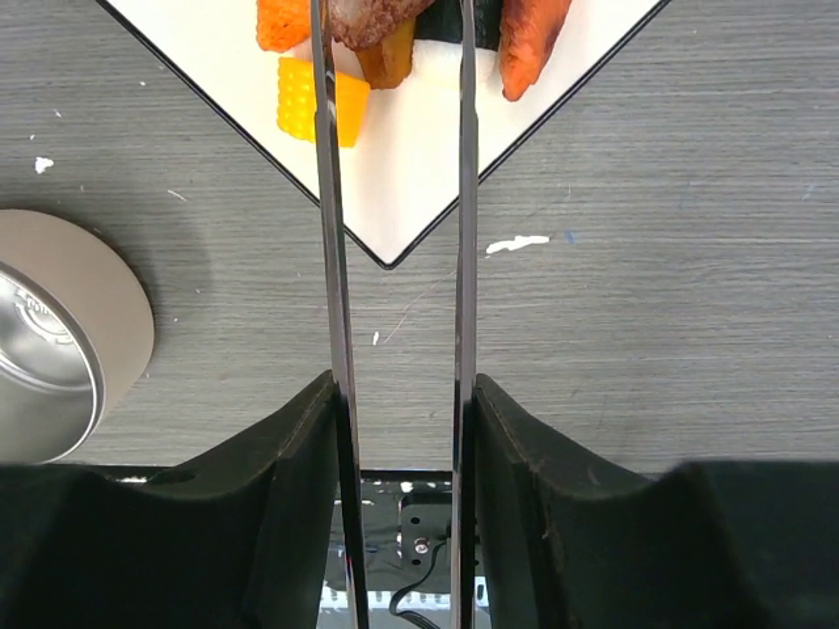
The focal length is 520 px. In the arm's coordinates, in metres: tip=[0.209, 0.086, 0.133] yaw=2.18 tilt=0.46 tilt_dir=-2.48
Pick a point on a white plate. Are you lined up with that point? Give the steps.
White plate: at (400, 171)
Going straight down, the gripper lands at: (415, 255)
Offset right in the picture: about -0.007 m
Offset up in the picture: about 0.045 m
Picture right, in the arm's axes = (cos(yaw), sin(yaw)) = (cos(2.18), sin(2.18)) = (-0.572, 0.820)
Picture up, in the arm's axes = (-sin(yaw), cos(yaw)) = (-0.820, -0.572)
Move = offset right * picture right + offset up * picture up = -0.007 * (-0.572, 0.820) + 0.045 * (-0.820, -0.572) = (-0.033, -0.031) m
New position = tip + move = (0.209, 0.086) + (-0.033, -0.031) = (0.176, 0.055) m
Length of the move = sqrt((-0.033)^2 + (-0.031)^2) = 0.045 m
Lined up (within 0.02 m)? 0.045 >= 0.02, so no
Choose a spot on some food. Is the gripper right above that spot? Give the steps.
Food: at (295, 112)
Going straight down, the gripper lands at: (415, 255)
Offset right in the picture: about -0.045 m
Offset up in the picture: about 0.070 m
Picture right, in the arm's axes = (cos(yaw), sin(yaw)) = (cos(2.18), sin(2.18)) = (-0.572, 0.820)
Picture up, in the arm's axes = (-sin(yaw), cos(yaw)) = (-0.820, -0.572)
Move = offset right * picture right + offset up * picture up = -0.045 * (-0.572, 0.820) + 0.070 * (-0.820, -0.572) = (-0.032, -0.077) m
New position = tip + move = (0.209, 0.086) + (-0.032, -0.077) = (0.177, 0.009) m
Length of the move = sqrt((-0.032)^2 + (-0.077)^2) = 0.083 m
Lined up (within 0.02 m)? 0.083 >= 0.02, so no
